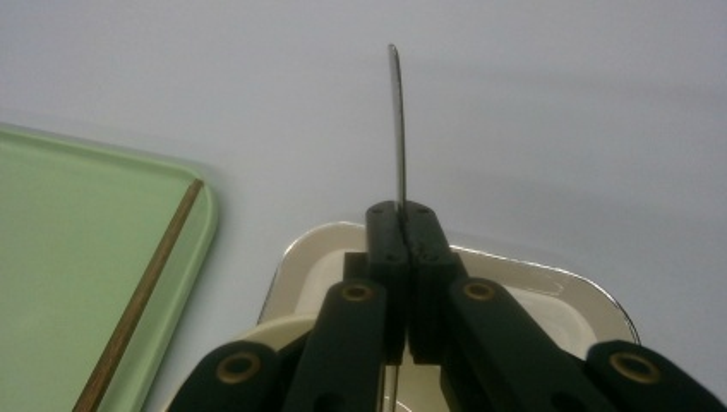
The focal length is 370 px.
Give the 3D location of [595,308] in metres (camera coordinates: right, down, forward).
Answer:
(0.097, 0.043, 0.154)

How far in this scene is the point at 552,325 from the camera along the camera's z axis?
156mm

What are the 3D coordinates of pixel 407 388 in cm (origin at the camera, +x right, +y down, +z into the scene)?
(1.9, 7.8, 15.9)

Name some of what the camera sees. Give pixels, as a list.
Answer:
- spoon handle [398, 121]

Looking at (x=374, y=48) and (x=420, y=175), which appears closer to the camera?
(x=420, y=175)

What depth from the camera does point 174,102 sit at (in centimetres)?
25.1

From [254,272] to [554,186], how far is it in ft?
0.507

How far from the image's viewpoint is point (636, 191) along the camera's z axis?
0.165 meters

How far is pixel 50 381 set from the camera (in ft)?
0.656

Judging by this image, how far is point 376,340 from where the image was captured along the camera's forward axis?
0.057 meters

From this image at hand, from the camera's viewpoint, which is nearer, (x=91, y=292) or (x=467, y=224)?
(x=467, y=224)

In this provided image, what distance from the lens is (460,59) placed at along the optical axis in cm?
21.0

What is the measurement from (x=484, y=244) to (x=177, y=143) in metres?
0.196

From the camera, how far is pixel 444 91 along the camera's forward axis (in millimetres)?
205

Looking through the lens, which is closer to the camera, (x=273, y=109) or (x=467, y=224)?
(x=467, y=224)

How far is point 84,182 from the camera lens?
24.2 cm

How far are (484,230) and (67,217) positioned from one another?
253 millimetres

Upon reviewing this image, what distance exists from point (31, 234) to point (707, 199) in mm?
369
